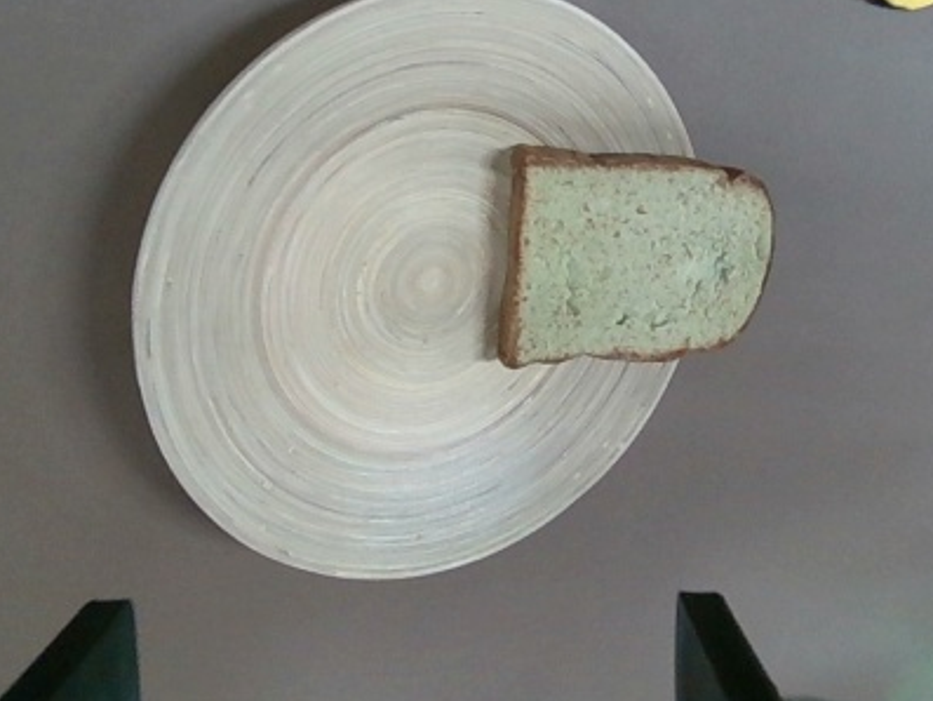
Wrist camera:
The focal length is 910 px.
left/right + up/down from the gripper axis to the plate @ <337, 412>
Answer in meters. 0.056 m left, 0.035 m down
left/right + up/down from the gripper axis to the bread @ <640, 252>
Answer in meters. 0.098 m right, 0.044 m up
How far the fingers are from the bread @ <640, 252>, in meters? approx 0.328 m
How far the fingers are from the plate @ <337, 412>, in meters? approx 0.298 m
